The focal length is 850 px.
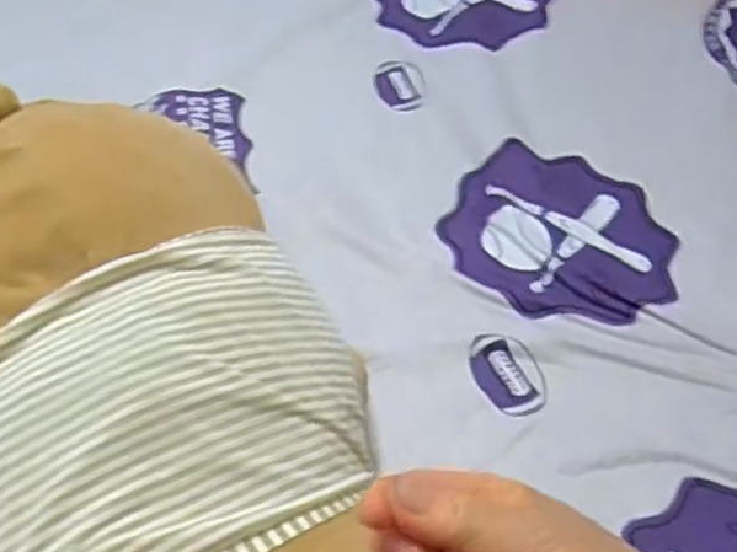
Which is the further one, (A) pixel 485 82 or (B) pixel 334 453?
(A) pixel 485 82

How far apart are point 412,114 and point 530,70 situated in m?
0.227

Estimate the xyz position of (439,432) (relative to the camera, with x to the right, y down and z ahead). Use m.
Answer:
(0.086, 0.184, 1.024)

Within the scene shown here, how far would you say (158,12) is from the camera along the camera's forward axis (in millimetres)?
1562

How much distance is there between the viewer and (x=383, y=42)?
147.4cm

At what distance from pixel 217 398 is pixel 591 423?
469mm

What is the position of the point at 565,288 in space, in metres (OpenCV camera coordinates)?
(0.265, 0.016, 1.132)

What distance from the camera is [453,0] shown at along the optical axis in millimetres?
1535

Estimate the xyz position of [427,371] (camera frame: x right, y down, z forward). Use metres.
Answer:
(0.073, 0.115, 1.044)

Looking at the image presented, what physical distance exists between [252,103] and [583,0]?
0.630 m

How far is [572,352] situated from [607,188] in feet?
0.958

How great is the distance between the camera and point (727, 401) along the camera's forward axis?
1025 millimetres

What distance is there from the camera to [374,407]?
3.433ft

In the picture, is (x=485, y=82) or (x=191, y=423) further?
(x=485, y=82)

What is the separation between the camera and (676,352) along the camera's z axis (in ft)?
3.465

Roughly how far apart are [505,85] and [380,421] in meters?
0.644

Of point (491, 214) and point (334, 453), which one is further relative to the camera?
point (491, 214)

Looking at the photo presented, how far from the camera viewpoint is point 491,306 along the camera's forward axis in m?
1.093

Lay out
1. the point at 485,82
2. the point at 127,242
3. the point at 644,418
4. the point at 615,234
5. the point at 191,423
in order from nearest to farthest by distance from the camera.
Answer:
the point at 191,423 < the point at 127,242 < the point at 644,418 < the point at 615,234 < the point at 485,82

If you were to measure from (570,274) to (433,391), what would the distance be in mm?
261

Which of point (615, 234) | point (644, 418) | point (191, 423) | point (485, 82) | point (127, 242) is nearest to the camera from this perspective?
point (191, 423)

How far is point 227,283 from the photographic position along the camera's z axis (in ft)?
2.814

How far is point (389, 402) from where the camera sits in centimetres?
104.4
